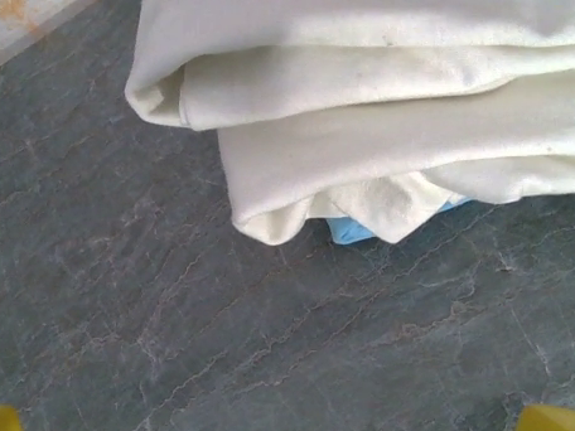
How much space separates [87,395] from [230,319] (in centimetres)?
9.7

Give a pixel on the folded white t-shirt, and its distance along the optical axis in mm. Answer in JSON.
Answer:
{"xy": [400, 33], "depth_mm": 157}

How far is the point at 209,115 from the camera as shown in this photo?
16.7cm

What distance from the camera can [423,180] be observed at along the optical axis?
7.24 inches

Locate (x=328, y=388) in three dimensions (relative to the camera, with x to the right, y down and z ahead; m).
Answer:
(0.019, 0.080, 0.223)

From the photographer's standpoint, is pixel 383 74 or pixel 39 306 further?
pixel 39 306

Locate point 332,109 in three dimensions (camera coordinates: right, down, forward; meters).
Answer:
(0.016, -0.038, 0.179)

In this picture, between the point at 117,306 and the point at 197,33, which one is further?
the point at 117,306

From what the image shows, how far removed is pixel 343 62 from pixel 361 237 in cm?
8.9

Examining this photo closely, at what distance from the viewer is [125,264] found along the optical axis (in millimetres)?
293

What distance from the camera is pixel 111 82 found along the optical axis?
36.2cm

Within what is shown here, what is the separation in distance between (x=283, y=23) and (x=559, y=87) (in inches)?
3.83

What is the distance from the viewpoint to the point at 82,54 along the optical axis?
388 mm

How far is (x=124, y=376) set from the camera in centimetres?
26.4

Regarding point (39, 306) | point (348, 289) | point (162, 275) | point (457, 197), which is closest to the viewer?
point (457, 197)

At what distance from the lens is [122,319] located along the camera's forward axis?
0.914ft

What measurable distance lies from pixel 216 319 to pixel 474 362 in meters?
0.13

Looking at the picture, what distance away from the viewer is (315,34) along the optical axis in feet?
0.51
